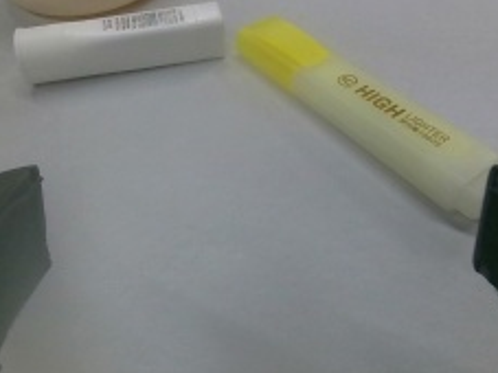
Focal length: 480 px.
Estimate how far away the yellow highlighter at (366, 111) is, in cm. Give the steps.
Real size: about 2.2 cm
Endpoints: (350, 136), (384, 85)
Size in the image = sqrt((384 - 350)^2 + (136 - 85)^2) = 61 px
Depth = focal length * real size / size in the image = 480 * 2.2 / 61 = 17.3 cm
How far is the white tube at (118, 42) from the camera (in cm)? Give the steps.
Real size: about 8.6 cm
Endpoints: (17, 57), (223, 28)
Size in the image = sqrt((223 - 17)^2 + (57 - 28)^2) = 208 px
Depth = focal length * real size / size in the image = 480 * 8.6 / 208 = 19.8 cm
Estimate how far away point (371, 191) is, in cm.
15.5
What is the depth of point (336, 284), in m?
0.134
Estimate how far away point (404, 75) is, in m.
0.197
